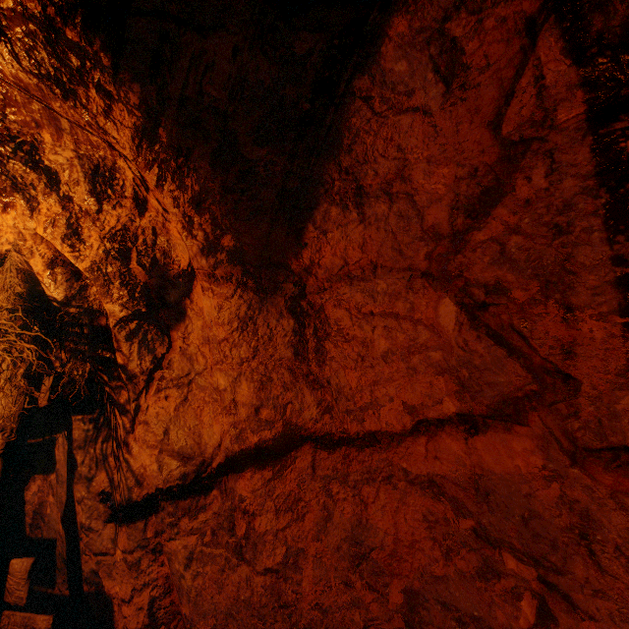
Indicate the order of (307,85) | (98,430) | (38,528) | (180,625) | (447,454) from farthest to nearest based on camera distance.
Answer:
(38,528) > (98,430) > (180,625) > (307,85) > (447,454)

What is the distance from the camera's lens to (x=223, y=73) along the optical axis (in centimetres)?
166

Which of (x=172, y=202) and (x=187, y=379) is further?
(x=187, y=379)

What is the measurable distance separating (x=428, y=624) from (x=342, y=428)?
94 centimetres

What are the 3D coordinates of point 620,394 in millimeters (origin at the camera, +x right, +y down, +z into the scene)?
(1149, 301, 1181)

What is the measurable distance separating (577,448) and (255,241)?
6.06 ft

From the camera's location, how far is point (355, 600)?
1632mm

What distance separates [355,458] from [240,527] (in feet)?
2.68

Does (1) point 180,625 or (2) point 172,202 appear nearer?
(2) point 172,202

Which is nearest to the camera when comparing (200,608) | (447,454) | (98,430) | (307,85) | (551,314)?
(551,314)

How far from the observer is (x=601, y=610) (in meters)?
1.15

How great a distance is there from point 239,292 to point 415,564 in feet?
5.57

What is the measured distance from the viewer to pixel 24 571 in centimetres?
210

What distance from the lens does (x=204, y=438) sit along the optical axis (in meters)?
2.10

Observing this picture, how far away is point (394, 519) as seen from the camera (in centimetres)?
160

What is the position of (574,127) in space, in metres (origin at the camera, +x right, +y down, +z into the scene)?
(1.09, -0.78, 1.32)

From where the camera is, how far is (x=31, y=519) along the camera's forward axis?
3.16 metres

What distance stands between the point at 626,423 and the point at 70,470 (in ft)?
12.4

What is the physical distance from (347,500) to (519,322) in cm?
125

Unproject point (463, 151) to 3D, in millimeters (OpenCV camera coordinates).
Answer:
(779, -851, 1645)

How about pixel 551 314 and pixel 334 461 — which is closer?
pixel 551 314

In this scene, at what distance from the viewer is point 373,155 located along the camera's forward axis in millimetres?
1850

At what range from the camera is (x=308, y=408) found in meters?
1.86
